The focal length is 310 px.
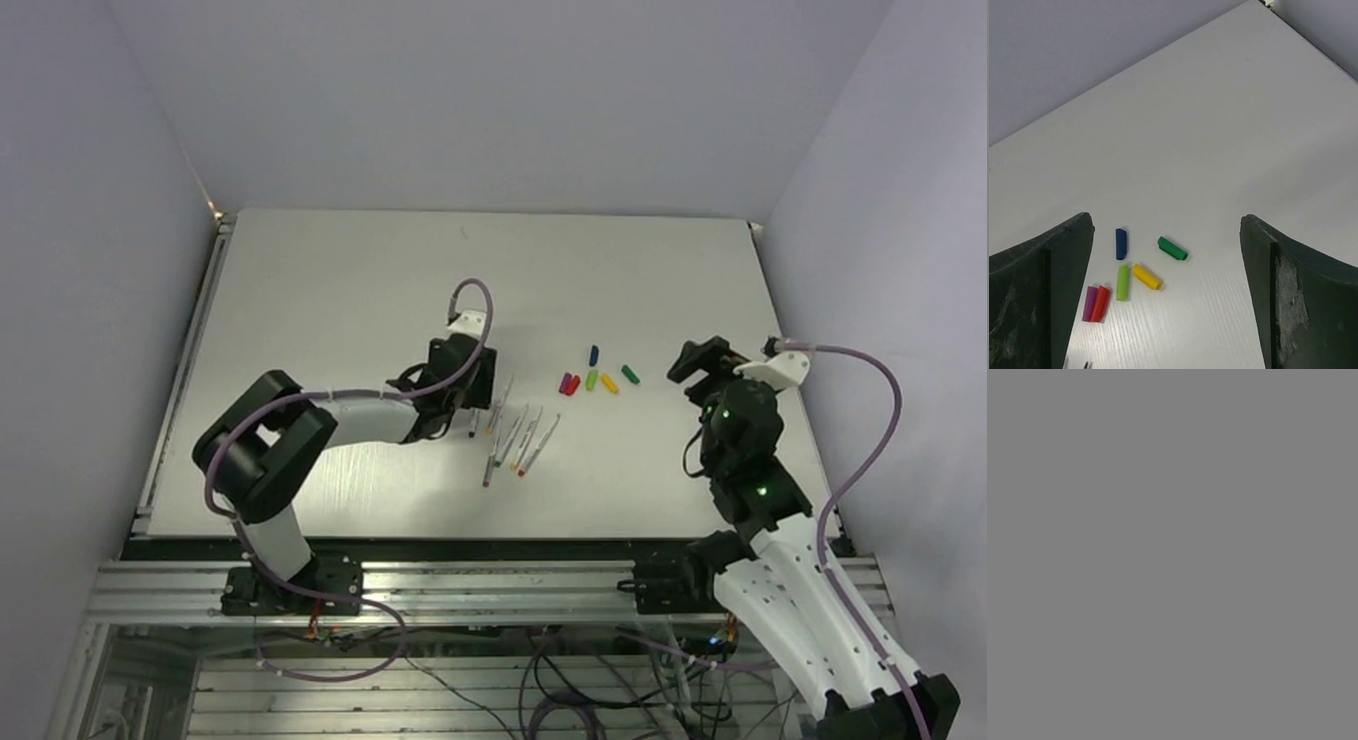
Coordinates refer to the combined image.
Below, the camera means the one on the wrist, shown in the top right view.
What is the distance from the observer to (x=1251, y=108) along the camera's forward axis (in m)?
0.447

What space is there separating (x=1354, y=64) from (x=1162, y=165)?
32.0 cm

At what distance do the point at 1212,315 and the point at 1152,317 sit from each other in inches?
2.73

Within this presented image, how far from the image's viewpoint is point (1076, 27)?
1.764ft

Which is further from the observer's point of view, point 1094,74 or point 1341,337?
point 1094,74

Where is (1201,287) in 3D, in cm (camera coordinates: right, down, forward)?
(3.1, 11.5, 34.4)

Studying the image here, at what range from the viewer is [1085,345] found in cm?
36.0

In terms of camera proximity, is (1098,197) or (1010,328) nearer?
(1010,328)

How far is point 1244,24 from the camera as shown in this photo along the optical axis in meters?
0.550

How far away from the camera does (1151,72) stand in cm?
58.0

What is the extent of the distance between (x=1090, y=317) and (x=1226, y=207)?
0.211 m

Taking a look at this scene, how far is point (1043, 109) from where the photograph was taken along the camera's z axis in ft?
2.092

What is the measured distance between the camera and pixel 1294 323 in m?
0.080

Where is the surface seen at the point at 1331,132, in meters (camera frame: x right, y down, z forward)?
(0.198, -0.064, 0.381)

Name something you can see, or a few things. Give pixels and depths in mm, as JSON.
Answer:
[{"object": "caps", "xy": [1126, 272], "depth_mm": 384}]

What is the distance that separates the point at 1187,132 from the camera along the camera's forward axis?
0.469 metres

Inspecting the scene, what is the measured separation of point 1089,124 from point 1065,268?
0.488 meters

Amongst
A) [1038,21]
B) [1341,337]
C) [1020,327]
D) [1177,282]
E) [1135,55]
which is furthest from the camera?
[1135,55]
